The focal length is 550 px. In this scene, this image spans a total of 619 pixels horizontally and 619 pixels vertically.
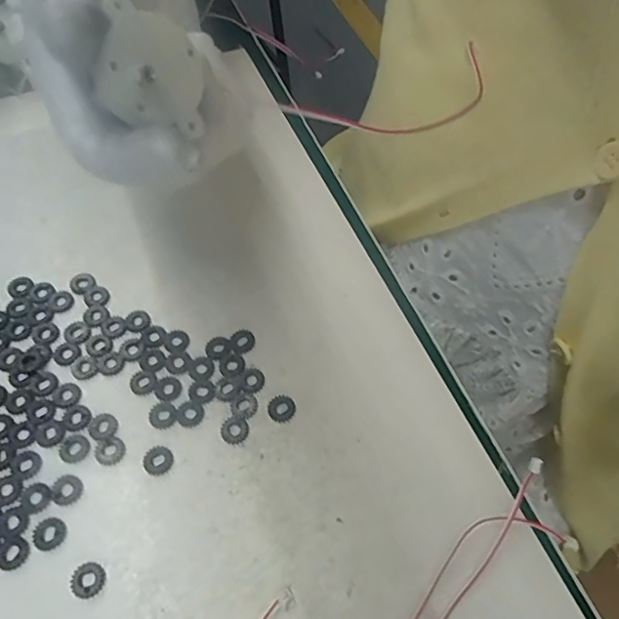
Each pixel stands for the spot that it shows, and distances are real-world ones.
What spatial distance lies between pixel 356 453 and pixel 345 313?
0.063 meters

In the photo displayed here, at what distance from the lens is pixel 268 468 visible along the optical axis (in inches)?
8.15

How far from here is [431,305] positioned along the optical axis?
0.939 feet

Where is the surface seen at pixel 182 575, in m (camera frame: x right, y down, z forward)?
(-0.043, 0.090, 0.187)

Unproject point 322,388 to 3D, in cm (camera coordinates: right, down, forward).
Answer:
(0.5, 3.2, 22.3)

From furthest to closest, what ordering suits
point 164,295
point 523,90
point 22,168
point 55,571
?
point 22,168
point 164,295
point 523,90
point 55,571

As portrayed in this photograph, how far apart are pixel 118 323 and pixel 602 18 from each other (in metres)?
0.214

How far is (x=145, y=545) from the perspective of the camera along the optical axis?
0.191 meters

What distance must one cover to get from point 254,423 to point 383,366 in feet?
0.191

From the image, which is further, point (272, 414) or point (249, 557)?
point (272, 414)

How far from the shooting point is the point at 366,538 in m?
0.194

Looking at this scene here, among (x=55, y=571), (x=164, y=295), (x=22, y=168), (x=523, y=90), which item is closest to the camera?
(x=55, y=571)

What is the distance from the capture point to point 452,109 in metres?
0.230

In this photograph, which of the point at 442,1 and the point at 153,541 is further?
the point at 442,1

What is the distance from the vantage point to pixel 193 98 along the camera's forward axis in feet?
0.583

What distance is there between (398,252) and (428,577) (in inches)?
6.40

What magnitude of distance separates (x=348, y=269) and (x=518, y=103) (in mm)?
98

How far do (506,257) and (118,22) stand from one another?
17.7cm

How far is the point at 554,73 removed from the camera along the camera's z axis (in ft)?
0.649

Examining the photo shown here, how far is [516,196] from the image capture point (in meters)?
0.224

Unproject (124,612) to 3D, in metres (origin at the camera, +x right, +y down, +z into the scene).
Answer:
(-0.060, 0.099, 0.180)

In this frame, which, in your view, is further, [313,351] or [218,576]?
[313,351]

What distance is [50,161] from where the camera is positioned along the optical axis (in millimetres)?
285
